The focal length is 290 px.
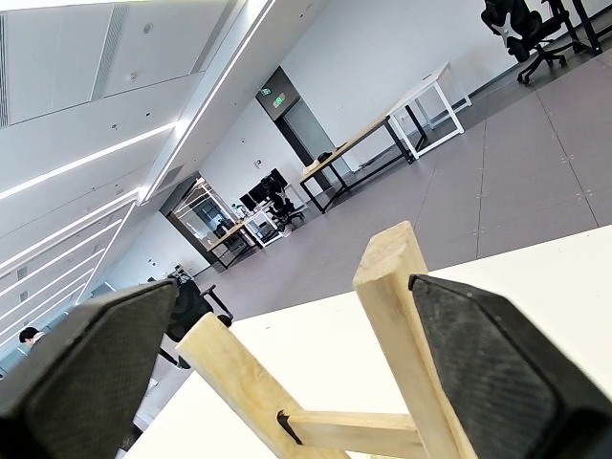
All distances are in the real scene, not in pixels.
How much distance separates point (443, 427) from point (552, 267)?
1.081ft

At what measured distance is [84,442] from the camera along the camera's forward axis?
6.1 centimetres

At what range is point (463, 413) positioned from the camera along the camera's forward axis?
0.072m

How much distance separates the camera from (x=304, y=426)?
0.718 feet

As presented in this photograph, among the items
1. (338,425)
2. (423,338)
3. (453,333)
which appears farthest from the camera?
(338,425)

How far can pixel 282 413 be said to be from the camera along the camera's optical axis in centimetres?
23.6

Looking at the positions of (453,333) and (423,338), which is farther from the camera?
(423,338)

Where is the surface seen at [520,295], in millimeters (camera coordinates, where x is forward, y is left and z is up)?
(340, -257, -46)

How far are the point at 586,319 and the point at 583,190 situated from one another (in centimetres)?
169.3

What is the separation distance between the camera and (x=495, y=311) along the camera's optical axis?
6.5 cm

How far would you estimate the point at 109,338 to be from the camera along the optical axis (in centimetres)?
6.8

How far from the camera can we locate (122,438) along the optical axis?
71 mm

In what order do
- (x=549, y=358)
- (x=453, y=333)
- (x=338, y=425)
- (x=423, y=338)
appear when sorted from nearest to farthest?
(x=549, y=358) → (x=453, y=333) → (x=423, y=338) → (x=338, y=425)

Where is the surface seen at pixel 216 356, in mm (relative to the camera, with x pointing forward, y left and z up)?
(235, 68, -80)

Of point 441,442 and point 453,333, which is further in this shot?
point 441,442

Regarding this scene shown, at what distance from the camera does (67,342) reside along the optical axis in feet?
0.210

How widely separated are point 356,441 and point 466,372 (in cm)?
14.9

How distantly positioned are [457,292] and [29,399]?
0.317 ft

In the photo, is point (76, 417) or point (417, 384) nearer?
point (76, 417)

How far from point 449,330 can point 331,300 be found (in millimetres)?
579

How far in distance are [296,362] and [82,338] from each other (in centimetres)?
52.5

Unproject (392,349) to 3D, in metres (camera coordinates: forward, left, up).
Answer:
(0.118, -0.037, -0.038)

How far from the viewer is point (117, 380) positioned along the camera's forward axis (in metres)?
0.068
